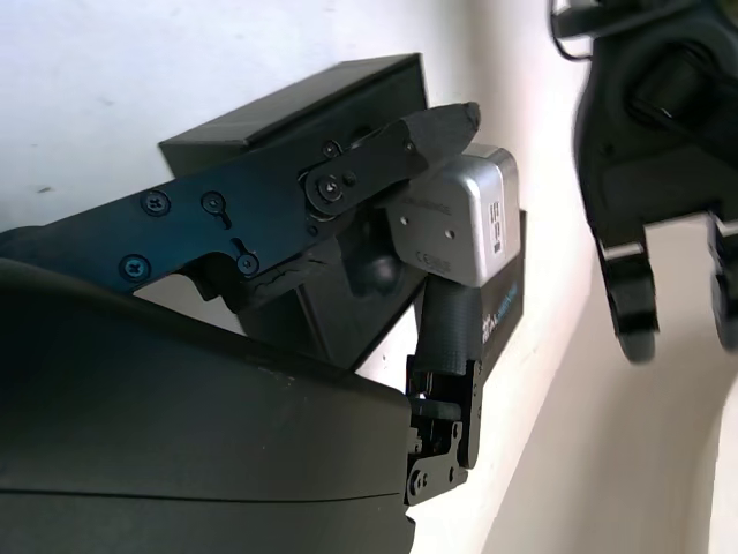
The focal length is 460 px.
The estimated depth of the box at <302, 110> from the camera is 119 millimetres.
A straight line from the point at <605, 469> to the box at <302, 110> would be 807 millimetres long.
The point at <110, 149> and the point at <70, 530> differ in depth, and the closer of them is the point at <70, 530>.
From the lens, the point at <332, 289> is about 135 millimetres away.
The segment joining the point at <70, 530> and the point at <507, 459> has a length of 528 millimetres.
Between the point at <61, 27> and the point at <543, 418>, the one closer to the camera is the point at <61, 27>.
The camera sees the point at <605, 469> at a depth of 730 millimetres.
